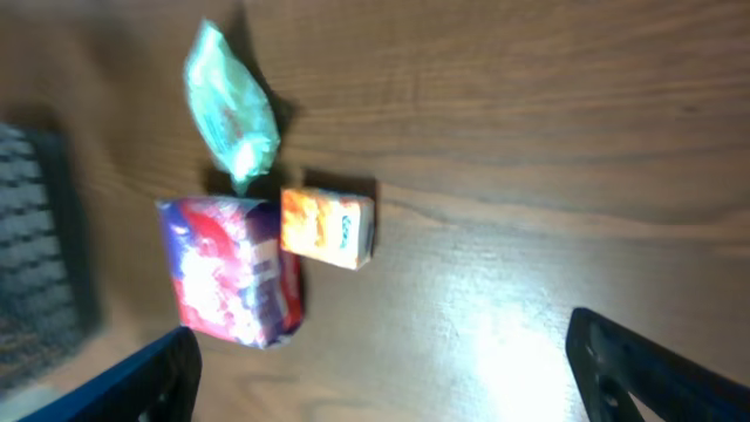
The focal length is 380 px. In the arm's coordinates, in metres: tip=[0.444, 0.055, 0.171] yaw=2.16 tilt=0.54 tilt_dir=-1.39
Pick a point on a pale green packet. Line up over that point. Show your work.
Pale green packet: at (227, 100)
Where the gripper would land: (506, 210)
Offset right in the image ≈ -0.218 m
Offset up in the image ≈ 0.073 m
Image right, in the arm's axes = (cos(yaw), sin(yaw)) = (cos(2.16), sin(2.16)) = (-0.556, 0.831)
Image up, in the arm's axes = (-sin(yaw), cos(yaw)) = (-0.831, -0.556)
Move = offset right × image right + offset up × image up = -0.218 × (-0.556, 0.831) + 0.073 × (-0.831, -0.556) = (0.061, -0.222) m
Goal = tip + move = (0.444, 0.055) + (0.061, -0.222) = (0.505, -0.167) m
Length of the move = √(0.061² + (-0.222)²) = 0.230 m
Lined up already (within 0.02 m)? 0.230 ≥ 0.02, so no
